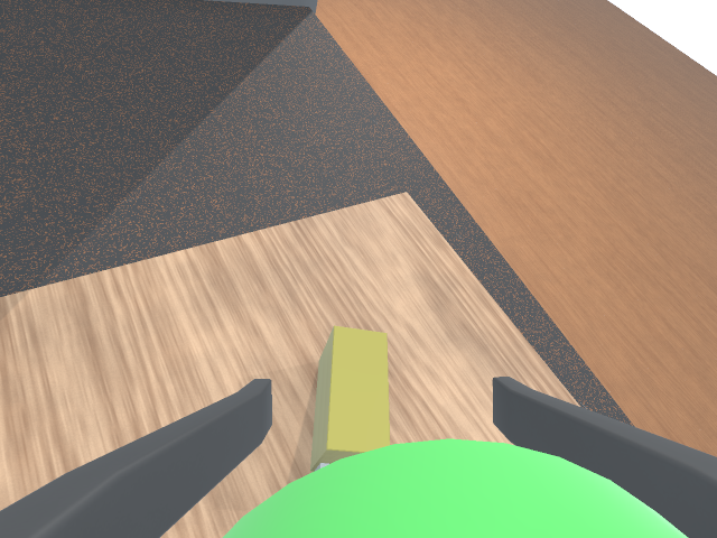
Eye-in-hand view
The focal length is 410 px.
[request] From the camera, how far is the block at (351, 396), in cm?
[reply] Maybe 22.5cm.
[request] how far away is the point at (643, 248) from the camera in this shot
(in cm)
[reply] Its depth is about 175.4cm.
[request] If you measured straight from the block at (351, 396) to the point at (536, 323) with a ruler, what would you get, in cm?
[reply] My estimate is 21.0cm.
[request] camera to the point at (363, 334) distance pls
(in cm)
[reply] Roughly 24.9cm from the viewpoint.
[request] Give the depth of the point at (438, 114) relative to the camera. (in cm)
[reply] Maybe 197.5cm.
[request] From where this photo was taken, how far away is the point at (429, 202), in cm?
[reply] 42.1cm from the camera.
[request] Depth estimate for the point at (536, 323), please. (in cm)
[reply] Approximately 36.1cm.
